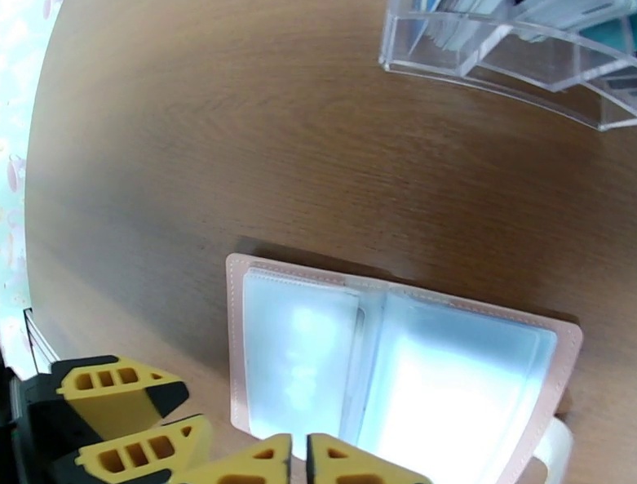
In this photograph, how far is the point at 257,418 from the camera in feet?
0.574

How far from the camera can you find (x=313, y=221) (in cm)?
14.6

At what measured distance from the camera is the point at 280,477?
0.061 meters

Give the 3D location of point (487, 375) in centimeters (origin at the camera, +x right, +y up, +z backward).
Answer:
(6.7, -5.1, -11.5)

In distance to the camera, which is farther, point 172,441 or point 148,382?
point 148,382

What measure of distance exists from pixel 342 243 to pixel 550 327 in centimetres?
9.2

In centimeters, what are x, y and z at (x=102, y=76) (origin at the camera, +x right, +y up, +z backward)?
(-18.1, 14.4, -21.7)

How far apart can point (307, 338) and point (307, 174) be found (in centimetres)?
7.1

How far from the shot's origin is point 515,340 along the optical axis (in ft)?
0.359

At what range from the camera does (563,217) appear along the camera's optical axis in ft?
0.326

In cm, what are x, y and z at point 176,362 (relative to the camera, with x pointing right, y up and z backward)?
(-9.5, -8.0, -20.5)

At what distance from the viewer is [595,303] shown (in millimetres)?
95

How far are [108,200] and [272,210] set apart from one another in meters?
0.154

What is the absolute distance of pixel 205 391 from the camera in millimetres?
196

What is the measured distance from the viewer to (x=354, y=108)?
0.131 meters

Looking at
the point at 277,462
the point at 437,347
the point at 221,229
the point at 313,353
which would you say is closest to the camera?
the point at 277,462

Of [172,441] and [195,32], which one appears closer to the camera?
[172,441]

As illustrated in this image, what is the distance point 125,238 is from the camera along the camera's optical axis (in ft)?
0.706

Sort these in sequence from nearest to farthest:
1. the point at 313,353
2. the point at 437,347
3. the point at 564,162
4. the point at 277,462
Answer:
the point at 277,462, the point at 564,162, the point at 437,347, the point at 313,353

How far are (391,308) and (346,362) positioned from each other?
33 millimetres

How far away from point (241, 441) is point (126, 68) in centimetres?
27.6

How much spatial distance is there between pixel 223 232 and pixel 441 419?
13.6 centimetres
